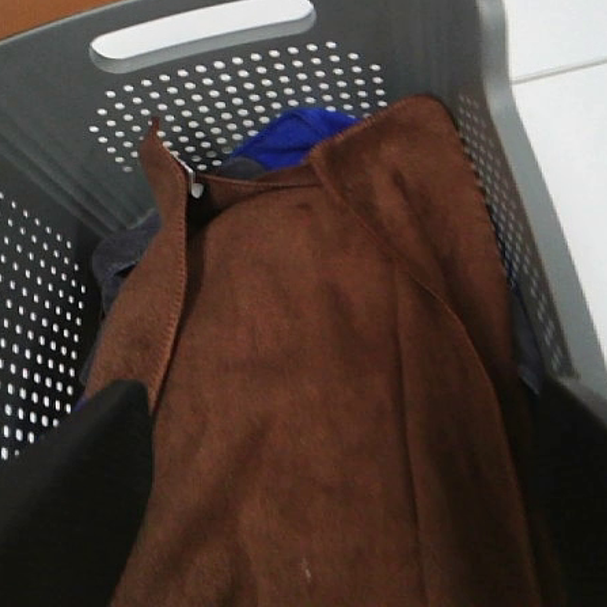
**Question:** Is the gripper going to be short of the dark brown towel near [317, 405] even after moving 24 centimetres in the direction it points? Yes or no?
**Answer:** no

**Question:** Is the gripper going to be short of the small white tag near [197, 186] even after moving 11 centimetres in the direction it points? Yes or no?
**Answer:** yes

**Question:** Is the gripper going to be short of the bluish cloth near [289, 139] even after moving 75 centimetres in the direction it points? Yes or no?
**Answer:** no

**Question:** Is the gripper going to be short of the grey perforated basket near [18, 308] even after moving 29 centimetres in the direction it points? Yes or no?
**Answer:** no

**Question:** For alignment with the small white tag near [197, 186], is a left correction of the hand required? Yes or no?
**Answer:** yes

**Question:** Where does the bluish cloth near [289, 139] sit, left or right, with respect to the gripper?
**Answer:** Left, no doubt.

